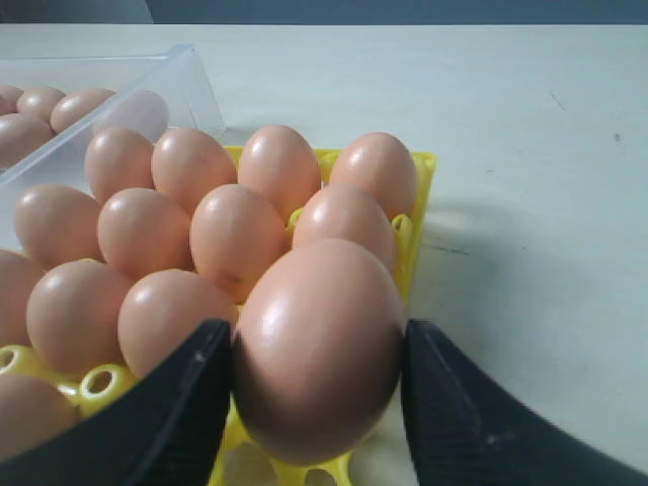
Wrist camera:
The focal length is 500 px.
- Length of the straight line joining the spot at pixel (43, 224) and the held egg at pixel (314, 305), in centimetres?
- 17.8 centimetres
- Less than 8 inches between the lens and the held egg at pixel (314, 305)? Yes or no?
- yes
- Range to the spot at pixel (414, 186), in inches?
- 8.7 inches
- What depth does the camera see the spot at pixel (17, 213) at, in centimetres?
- 23.5 centimetres
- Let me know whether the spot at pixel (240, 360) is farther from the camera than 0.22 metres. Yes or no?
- no
